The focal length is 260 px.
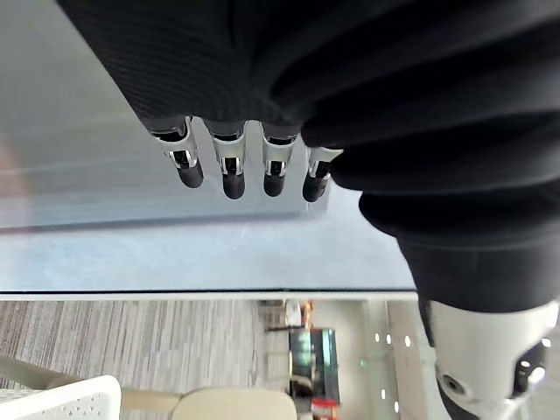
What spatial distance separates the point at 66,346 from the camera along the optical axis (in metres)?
0.850

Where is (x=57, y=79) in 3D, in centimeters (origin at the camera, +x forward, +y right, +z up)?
(18.4, -16.2, 9.8)

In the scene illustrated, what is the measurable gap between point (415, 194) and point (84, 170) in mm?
332

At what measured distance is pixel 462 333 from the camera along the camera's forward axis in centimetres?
12.1

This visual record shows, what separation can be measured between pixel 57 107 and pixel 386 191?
26.0 cm

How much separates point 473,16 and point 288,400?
50.5cm

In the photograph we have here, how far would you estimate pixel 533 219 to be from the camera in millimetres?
65

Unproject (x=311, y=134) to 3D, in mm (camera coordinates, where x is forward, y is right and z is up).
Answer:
(75, 7, 24)

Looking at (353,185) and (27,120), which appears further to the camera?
(27,120)

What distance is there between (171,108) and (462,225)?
0.294ft

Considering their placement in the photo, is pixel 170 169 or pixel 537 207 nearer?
pixel 537 207

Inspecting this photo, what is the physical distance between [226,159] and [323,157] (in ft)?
0.185

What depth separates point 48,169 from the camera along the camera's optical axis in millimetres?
277

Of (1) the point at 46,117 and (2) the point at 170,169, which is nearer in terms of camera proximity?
(1) the point at 46,117

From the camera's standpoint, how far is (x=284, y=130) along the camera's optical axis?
4.52 inches

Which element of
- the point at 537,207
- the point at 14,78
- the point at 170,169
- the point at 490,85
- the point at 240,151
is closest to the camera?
the point at 490,85

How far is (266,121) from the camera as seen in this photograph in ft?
0.284

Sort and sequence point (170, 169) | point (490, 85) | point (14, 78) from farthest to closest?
point (170, 169) > point (14, 78) > point (490, 85)

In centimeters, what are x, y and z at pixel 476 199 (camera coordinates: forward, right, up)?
(7.0, 5.0, 0.5)

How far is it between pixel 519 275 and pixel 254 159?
24.1 cm

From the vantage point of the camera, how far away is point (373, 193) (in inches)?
3.00

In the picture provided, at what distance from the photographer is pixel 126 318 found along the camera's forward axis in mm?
1056

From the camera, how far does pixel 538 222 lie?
6.5cm
